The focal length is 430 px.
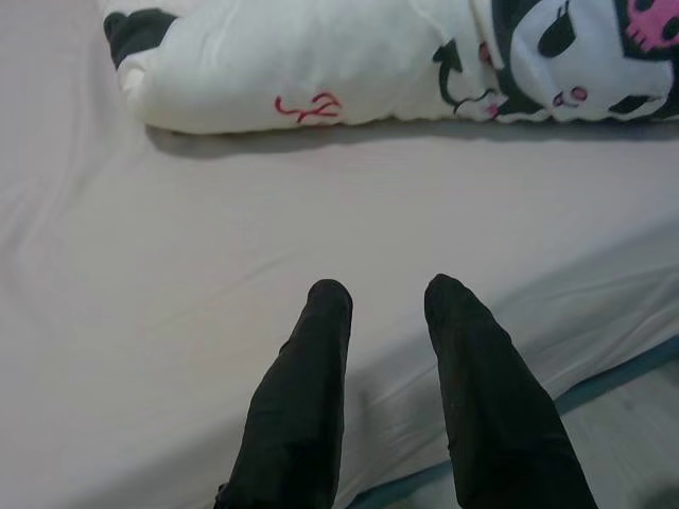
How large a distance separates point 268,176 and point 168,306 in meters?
0.117

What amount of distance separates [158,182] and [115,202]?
37mm

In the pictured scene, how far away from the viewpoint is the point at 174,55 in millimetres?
292

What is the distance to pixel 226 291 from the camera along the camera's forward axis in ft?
0.877

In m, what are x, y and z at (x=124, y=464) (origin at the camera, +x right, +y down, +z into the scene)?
(-0.117, 0.113, 0.231)

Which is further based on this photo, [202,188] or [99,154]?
[99,154]

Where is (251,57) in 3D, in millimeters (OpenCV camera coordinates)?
(-60, -129, 280)

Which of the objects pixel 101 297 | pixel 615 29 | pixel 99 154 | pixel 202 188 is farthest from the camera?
pixel 99 154

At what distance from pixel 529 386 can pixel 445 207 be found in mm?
221

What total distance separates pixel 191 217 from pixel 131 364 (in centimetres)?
10.8

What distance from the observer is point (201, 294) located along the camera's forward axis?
0.885 feet

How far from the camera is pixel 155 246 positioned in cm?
30.0

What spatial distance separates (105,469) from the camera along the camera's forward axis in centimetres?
23.0

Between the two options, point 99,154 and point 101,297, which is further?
point 99,154

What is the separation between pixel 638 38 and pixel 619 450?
0.576 m

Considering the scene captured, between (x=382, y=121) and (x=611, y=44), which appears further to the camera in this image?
(x=382, y=121)

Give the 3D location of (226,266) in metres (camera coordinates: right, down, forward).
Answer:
(-0.075, 0.007, 0.278)

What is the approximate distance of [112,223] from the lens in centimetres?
32.5

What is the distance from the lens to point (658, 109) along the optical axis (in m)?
0.272

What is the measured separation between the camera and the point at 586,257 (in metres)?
0.260

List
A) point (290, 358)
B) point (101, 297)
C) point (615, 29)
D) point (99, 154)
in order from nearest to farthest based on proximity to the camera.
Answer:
point (290, 358) < point (615, 29) < point (101, 297) < point (99, 154)

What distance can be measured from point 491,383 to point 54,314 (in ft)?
1.000

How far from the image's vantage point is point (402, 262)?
26.2 cm
